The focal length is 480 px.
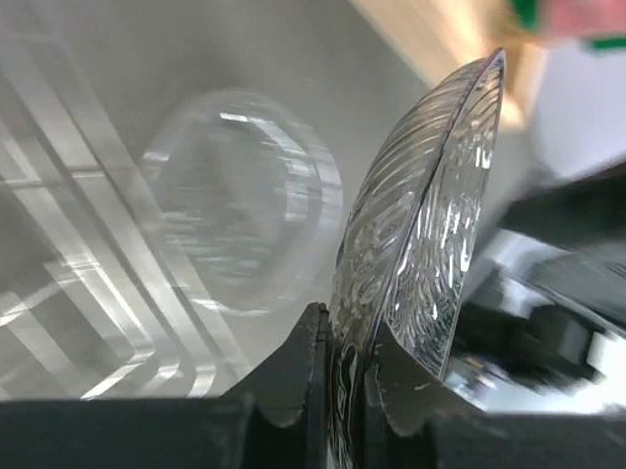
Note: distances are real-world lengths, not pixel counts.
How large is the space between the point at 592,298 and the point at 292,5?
11.61 inches

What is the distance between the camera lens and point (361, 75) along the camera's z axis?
1.370 feet

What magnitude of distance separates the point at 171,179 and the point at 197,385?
14.4 centimetres

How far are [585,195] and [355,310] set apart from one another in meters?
0.161

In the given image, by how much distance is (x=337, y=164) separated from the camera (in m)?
0.408

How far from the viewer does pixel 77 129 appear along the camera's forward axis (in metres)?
0.278

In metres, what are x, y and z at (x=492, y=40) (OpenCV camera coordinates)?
(0.203, -0.221, 0.539)

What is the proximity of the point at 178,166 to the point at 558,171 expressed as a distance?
1.996ft

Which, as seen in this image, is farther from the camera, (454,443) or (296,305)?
(296,305)

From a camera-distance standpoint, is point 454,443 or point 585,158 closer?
point 454,443

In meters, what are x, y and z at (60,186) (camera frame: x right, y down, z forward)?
(-0.139, -0.026, 0.275)

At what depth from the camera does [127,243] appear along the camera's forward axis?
30.1 cm

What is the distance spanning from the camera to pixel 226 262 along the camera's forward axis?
34.7 cm

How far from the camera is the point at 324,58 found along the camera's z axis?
0.389 metres

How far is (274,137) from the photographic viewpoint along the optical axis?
14.34 inches

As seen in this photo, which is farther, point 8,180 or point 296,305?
point 296,305

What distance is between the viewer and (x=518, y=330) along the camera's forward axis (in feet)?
1.584
